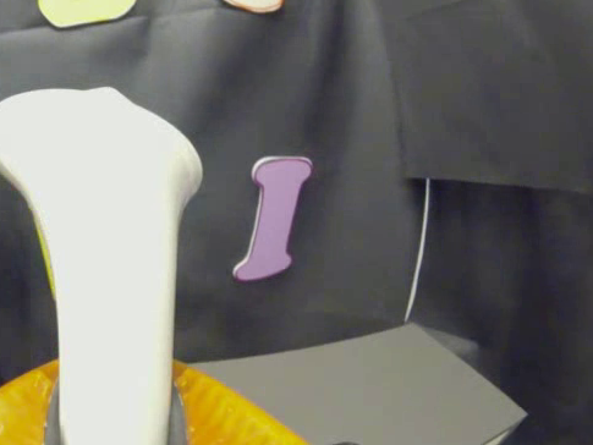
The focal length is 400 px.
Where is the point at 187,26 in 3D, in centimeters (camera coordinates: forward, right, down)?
(64.2, -16.5, -41.6)

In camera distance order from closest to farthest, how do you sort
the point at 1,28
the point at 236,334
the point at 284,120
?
the point at 1,28
the point at 284,120
the point at 236,334

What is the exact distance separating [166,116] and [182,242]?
0.889 ft

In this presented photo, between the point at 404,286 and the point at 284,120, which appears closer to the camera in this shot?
the point at 284,120

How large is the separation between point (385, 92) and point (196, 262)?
57.8 centimetres

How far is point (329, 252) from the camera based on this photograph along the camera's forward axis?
90.8cm

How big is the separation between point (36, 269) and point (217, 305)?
0.573 meters

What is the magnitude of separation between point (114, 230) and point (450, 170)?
77.2cm

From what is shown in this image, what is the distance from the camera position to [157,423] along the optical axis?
0.322 feet

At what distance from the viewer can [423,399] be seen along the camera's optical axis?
46.6 centimetres

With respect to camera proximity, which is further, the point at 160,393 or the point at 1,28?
the point at 1,28

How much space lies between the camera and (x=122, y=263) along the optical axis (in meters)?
0.113

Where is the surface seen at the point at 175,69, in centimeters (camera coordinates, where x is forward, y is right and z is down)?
(65.1, -19.6, -31.8)

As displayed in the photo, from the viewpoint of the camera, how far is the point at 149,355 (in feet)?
0.354

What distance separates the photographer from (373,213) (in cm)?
89.1

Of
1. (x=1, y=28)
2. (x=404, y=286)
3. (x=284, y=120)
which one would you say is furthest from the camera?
(x=404, y=286)

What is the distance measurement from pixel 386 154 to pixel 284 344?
1.792ft

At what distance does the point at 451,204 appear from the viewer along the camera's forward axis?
2.786ft

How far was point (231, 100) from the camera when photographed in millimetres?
715

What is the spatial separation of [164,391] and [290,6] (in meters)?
0.835

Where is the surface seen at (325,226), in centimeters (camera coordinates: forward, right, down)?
(89.7, 6.7, 1.1)

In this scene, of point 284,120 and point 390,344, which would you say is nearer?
point 390,344

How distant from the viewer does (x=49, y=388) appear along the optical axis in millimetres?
98
